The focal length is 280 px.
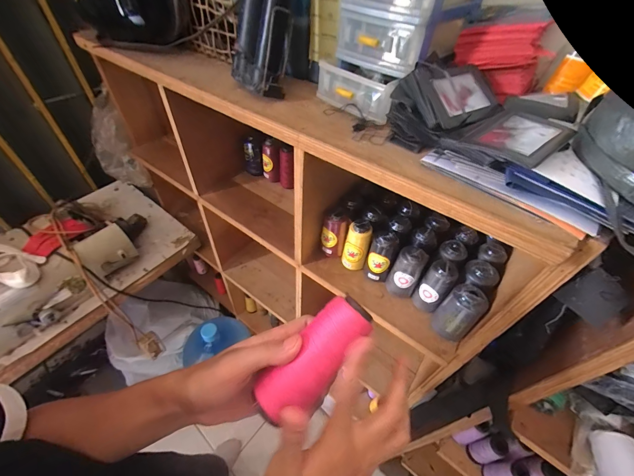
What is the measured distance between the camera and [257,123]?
16.24 inches

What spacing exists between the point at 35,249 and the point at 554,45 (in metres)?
1.120

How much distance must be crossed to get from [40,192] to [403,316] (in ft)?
3.920

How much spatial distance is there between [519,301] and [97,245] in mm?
953

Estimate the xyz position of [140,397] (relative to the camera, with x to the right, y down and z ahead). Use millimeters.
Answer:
(-158, 143, 250)

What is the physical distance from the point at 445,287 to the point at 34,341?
964mm

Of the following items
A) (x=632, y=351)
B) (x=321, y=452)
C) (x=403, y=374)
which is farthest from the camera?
(x=632, y=351)

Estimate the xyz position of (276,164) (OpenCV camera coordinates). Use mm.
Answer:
(-103, -189, 714)

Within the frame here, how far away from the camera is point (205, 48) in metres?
0.546

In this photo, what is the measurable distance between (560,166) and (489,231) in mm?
96

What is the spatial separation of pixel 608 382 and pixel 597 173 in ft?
1.012

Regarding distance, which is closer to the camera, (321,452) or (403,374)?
(321,452)

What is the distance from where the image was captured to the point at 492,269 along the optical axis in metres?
0.449

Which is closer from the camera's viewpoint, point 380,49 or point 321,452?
point 321,452

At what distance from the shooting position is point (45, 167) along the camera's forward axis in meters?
0.971

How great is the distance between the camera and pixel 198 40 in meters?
0.524

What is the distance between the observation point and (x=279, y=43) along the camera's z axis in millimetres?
395

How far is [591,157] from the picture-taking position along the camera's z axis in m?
0.280

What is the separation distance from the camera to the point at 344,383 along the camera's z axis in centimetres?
21.2

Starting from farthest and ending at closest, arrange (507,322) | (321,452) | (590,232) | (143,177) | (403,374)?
(143,177), (507,322), (590,232), (403,374), (321,452)

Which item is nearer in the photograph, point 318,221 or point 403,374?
point 403,374

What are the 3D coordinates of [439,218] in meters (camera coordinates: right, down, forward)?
(0.234, -0.037, 0.532)

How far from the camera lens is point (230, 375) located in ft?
0.694
